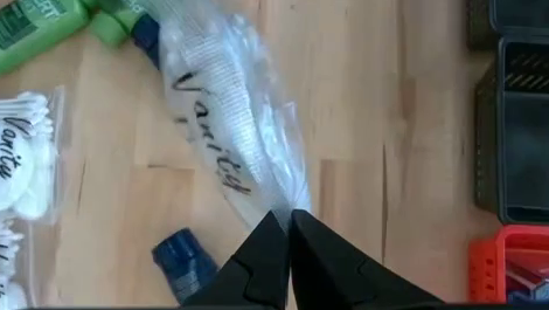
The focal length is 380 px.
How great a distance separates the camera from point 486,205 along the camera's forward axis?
239 millimetres

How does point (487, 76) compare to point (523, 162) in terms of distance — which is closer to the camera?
point (487, 76)

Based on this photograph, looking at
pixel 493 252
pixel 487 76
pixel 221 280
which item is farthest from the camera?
pixel 487 76

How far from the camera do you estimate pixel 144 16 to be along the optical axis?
0.840 feet

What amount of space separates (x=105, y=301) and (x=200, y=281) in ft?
0.243

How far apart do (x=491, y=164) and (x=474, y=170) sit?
38mm

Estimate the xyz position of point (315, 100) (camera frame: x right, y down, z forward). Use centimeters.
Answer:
(2.9, -3.9, 27.7)

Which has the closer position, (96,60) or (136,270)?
(136,270)

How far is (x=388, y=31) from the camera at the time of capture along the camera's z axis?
0.288m

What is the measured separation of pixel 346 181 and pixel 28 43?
0.786 feet

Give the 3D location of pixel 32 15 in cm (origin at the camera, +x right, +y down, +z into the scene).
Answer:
(-16.5, -9.5, 25.5)

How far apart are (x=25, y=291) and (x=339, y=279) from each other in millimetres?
261

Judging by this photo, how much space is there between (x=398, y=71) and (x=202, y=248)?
0.186 metres

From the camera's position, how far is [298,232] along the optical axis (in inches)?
3.52

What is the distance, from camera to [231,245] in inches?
10.09

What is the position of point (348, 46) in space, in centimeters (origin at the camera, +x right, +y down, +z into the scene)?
(5.4, -7.9, 28.5)

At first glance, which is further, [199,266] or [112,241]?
[112,241]

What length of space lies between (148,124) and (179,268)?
10.5 centimetres

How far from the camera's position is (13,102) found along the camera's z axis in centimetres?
25.5

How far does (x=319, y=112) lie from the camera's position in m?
0.275

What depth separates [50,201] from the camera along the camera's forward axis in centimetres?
24.8

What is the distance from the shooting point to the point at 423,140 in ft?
0.897

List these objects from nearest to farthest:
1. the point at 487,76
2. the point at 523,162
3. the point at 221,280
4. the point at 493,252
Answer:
the point at 221,280, the point at 493,252, the point at 487,76, the point at 523,162
